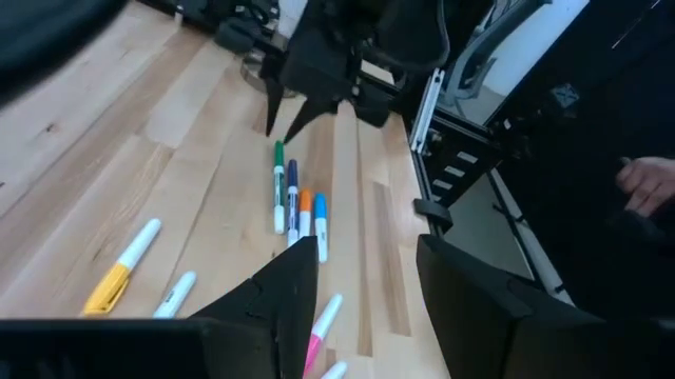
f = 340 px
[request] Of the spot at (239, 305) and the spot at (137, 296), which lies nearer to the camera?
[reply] The spot at (239, 305)
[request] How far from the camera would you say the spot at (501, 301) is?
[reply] 0.064 meters
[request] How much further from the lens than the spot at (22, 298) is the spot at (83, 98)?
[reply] 0.132 meters
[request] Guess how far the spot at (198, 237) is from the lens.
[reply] 0.297 meters
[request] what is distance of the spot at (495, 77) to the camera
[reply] 3.317 meters
